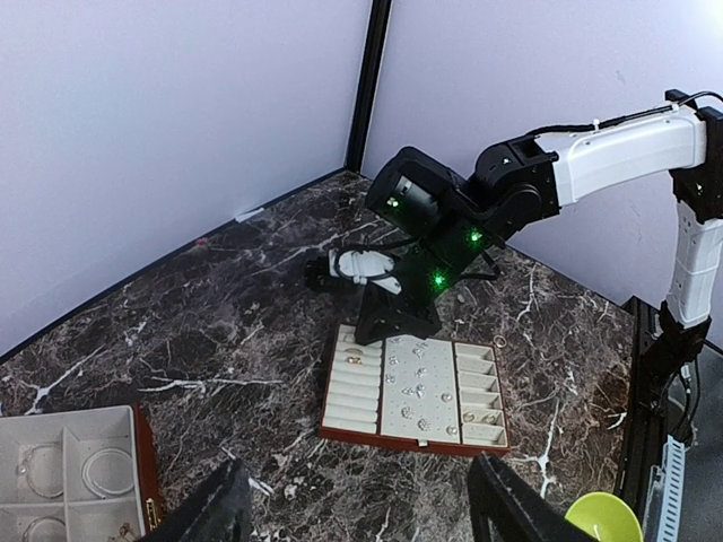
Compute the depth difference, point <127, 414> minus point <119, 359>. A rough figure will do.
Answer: -10 centimeters
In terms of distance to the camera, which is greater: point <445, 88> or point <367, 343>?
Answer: point <445, 88>
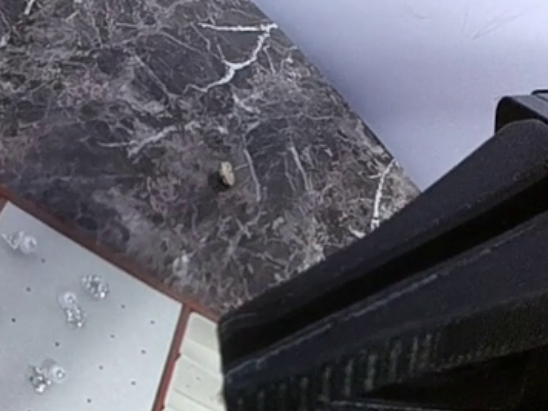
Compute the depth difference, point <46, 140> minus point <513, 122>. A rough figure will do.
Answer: 14 centimeters
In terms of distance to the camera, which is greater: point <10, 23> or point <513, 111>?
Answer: point <10, 23>
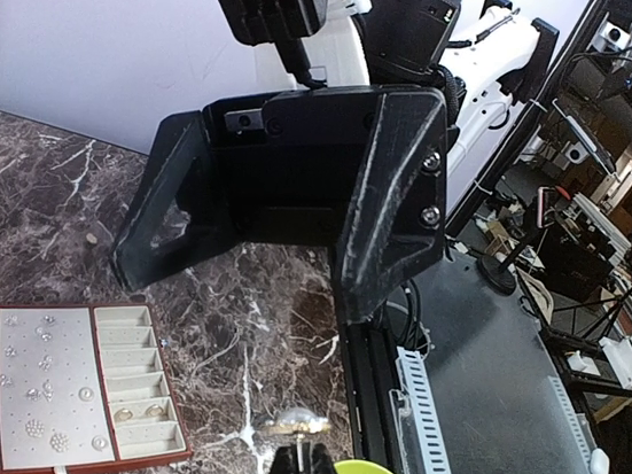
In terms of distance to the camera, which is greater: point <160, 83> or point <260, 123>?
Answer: point <160, 83>
